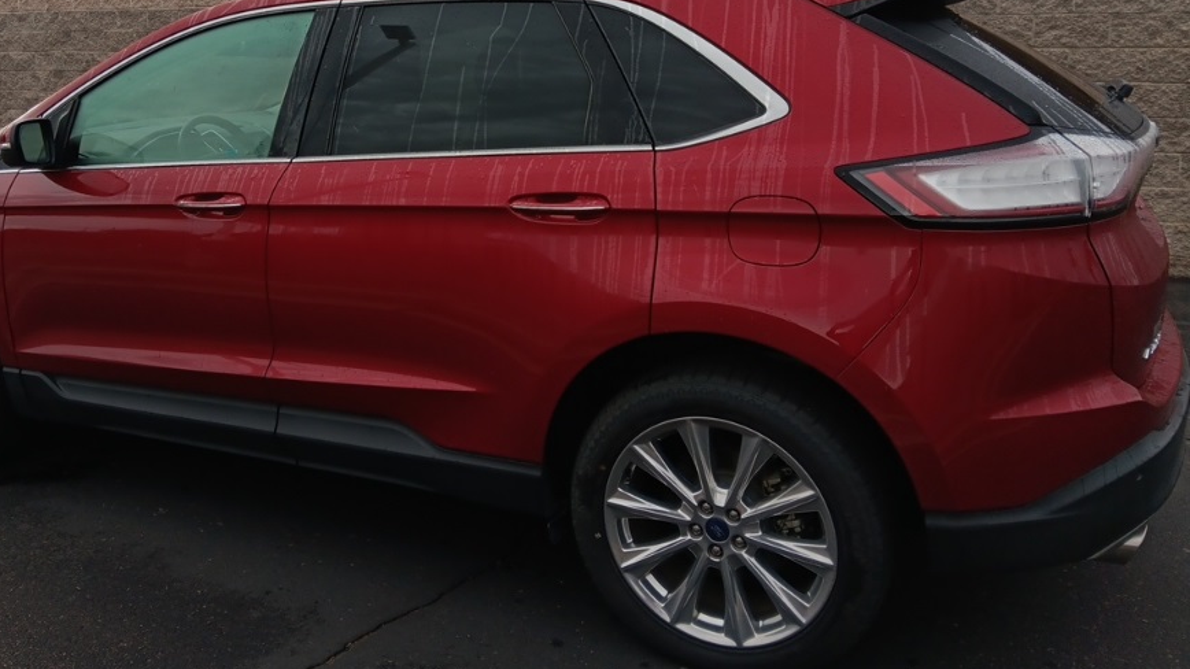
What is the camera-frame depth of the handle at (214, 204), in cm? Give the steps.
Edges: (175, 204), (245, 204)
Actual size parallel to the image plane ~ 19.9 cm
Apparent size = 245 - 175 = 70 px
Focal length ~ 1050 px
Depth = focal length * actual size / apparent size = 1050 * 19.9 / 70 = 298.5 cm
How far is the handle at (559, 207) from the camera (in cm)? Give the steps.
Edges: (508, 205), (610, 208)
Actual size parallel to the image plane ~ 24.1 cm
Apparent size = sqrt((610 - 508)**2 + (208 - 205)**2) = 102 px
Depth = focal length * actual size / apparent size = 1050 * 24.1 / 102 = 248.1 cm
